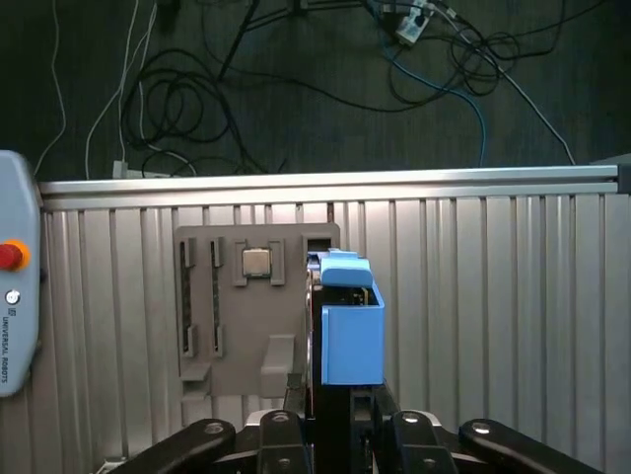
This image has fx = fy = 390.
[INFO] estimated depth of pixel (614, 141) (feet): 4
[INFO] pixel (298, 54) depth value (feet): 4
[INFO] range to pixel (592, 112) (feet): 4
[INFO] pixel (468, 116) z-depth (feet): 4
